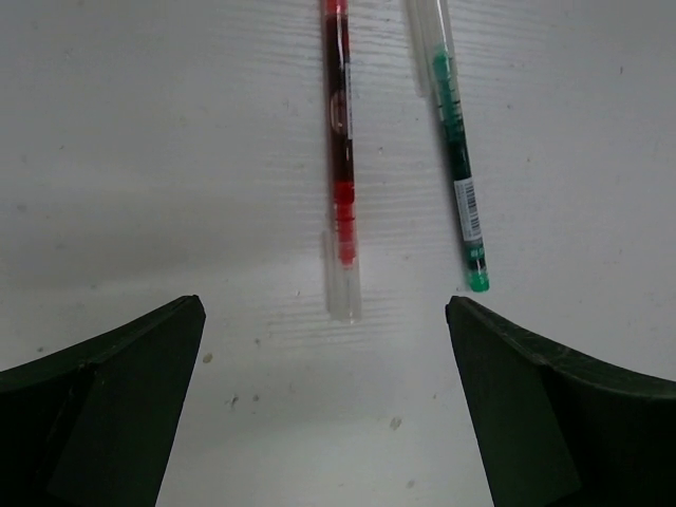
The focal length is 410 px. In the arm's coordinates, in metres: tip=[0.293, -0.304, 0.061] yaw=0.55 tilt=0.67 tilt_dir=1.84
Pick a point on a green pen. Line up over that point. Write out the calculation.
Green pen: pixel (430, 23)
Going straight down, the gripper lands at: (307, 271)
Gap right in the picture ≈ 0.053 m
Gap up in the picture ≈ 0.106 m
Picture right, in the arm's axes = (cos(yaw), sin(yaw)) = (cos(0.55), sin(0.55)) = (0.853, 0.523)
Picture up, in the arm's axes = (-sin(yaw), cos(yaw)) = (-0.523, 0.853)
Move = gap right × picture right + gap up × picture up = 0.053 × (0.853, 0.523) + 0.106 × (-0.523, 0.853) = (-0.010, 0.118) m
New position = tip + move = (0.293, -0.304) + (-0.010, 0.118) = (0.283, -0.186) m
Distance to move = √((-0.010)² + 0.118²) = 0.118 m
Lined up to begin with (within 0.02 m)? 0.118 ≥ 0.02, so no
